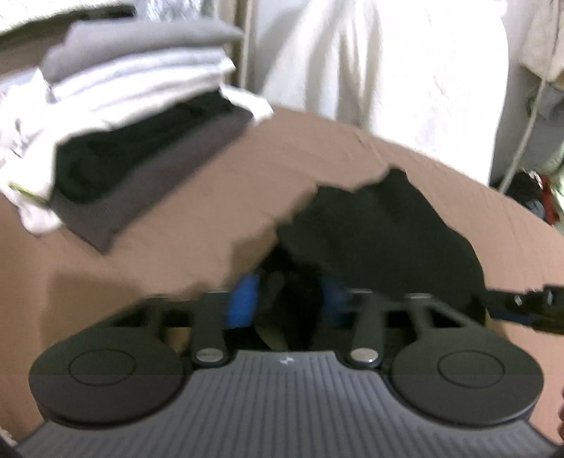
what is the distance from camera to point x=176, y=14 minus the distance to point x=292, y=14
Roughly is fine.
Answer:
-10in
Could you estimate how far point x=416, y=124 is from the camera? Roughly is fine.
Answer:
26in
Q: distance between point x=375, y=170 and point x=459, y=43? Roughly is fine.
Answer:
23in
